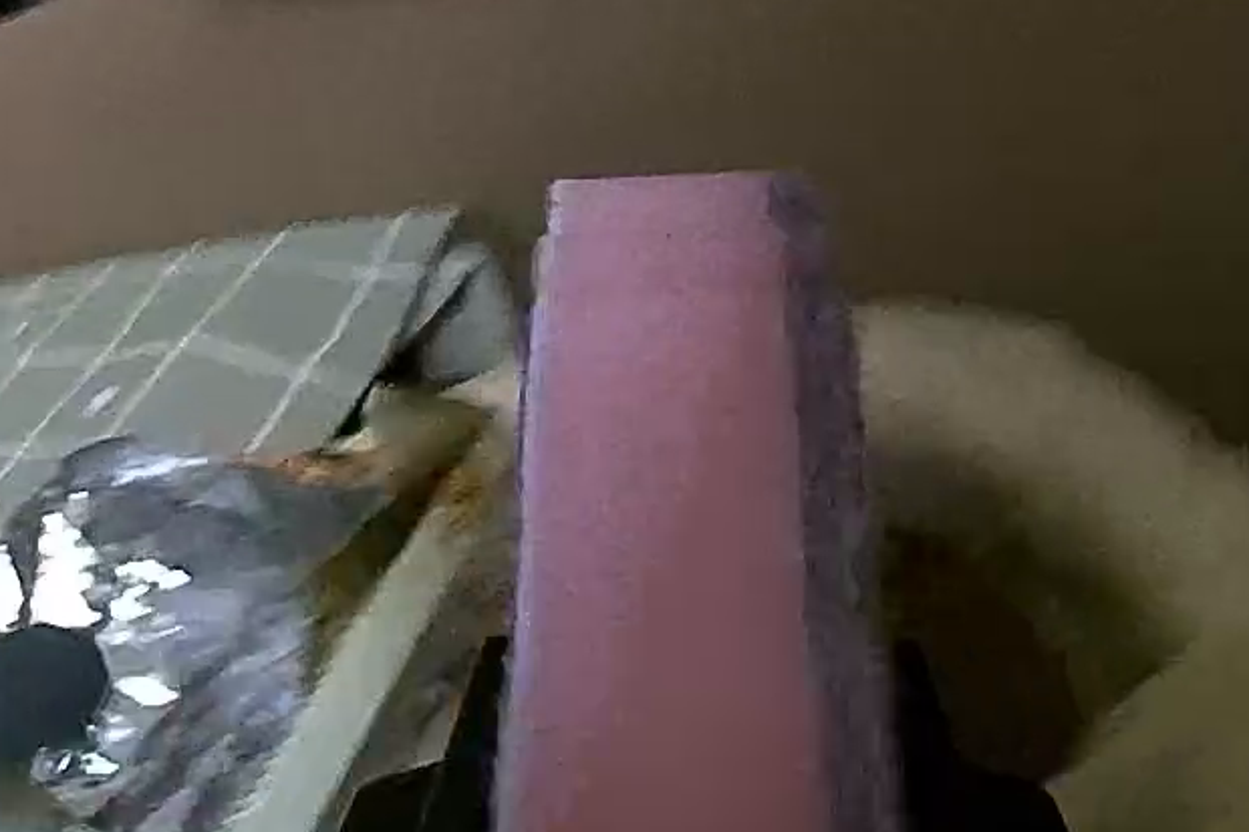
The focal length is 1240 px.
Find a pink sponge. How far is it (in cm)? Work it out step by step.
Pixel: (679, 679)
Edges: (506, 700), (891, 700)
Size in pixels = 891 - 506 = 385 px
Physical size ≈ 3.1 cm
Depth = focal length × physical size / size in pixels = 1240 × 3.1 / 385 = 10.0 cm
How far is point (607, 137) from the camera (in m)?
0.393
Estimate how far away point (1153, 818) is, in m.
0.151
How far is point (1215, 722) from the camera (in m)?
0.158
